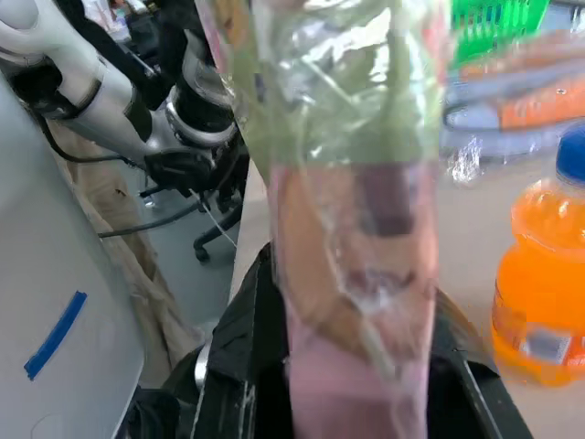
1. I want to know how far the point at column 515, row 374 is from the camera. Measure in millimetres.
213
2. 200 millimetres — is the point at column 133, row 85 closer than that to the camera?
No.
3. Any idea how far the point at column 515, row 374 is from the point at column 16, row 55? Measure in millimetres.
395
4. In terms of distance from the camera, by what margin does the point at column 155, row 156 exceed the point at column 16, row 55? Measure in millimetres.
118
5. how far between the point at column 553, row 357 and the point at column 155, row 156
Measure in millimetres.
362
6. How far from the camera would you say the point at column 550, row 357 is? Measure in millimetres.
191
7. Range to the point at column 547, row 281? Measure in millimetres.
170
